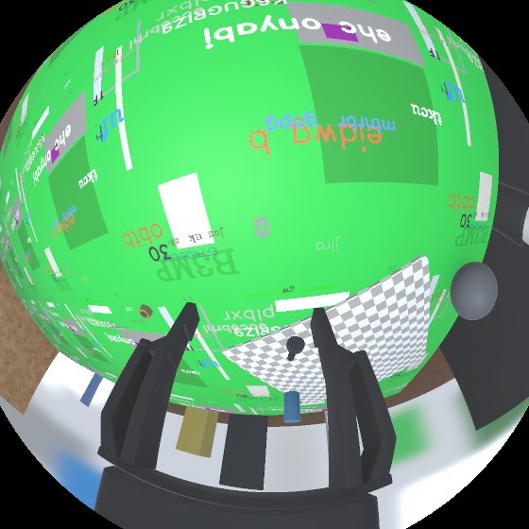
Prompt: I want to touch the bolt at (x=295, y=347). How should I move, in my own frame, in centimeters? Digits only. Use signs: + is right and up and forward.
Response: [+3.9, -5.8, +1.3]

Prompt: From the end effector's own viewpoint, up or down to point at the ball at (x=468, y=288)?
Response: up

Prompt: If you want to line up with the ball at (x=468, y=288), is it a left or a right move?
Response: right

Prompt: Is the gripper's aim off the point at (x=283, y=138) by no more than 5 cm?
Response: no

